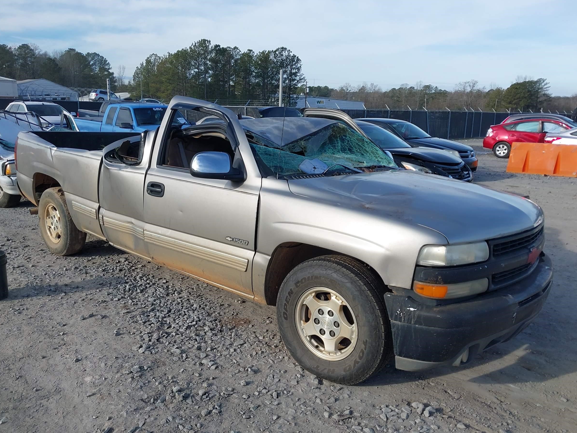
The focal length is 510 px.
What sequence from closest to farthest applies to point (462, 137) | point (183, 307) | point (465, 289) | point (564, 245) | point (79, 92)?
point (465, 289) < point (183, 307) < point (564, 245) < point (462, 137) < point (79, 92)

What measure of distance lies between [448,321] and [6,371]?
2949 mm

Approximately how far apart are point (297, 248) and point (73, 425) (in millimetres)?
1789

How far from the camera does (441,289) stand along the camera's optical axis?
2.86 meters

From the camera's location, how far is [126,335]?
159 inches

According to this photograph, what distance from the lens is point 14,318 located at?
4.36 m

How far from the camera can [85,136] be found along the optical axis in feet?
24.6

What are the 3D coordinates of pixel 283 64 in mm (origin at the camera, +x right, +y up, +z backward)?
(-109, 3522, -11751)

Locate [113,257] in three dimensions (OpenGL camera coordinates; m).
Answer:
(-2.12, -0.50, -6.11)

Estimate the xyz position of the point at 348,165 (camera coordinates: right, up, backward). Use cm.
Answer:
(50, 43, -423)

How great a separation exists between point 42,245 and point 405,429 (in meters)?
5.46

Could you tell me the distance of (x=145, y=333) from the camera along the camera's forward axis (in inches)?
161

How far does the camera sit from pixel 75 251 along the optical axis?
19.8 ft

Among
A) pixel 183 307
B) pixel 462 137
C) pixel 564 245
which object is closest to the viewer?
pixel 183 307

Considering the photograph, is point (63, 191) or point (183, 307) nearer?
point (183, 307)

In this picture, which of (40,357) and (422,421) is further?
(40,357)

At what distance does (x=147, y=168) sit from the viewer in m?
4.59

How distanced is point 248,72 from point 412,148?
15.1 ft

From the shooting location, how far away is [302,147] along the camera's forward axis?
4.19 metres

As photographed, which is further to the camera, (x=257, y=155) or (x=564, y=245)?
(x=564, y=245)

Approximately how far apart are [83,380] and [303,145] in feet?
7.87

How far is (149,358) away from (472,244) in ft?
7.78

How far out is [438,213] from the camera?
3.13 meters
